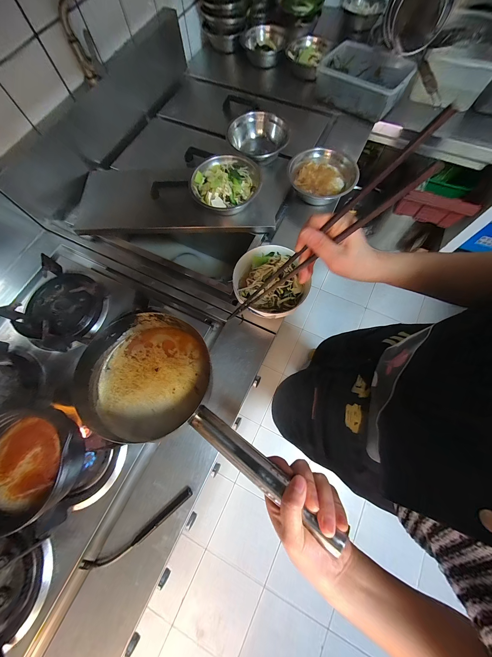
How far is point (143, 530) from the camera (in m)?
0.436
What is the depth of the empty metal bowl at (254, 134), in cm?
71.4
